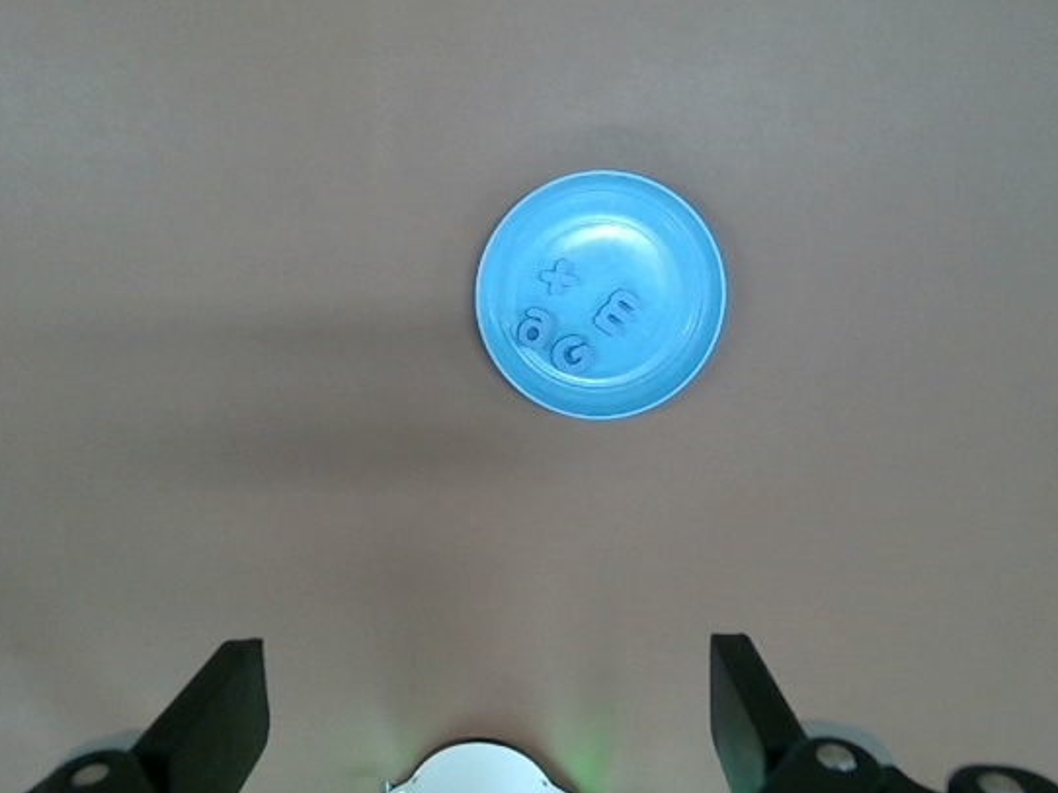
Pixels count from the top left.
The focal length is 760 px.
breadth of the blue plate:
19.6 centimeters.
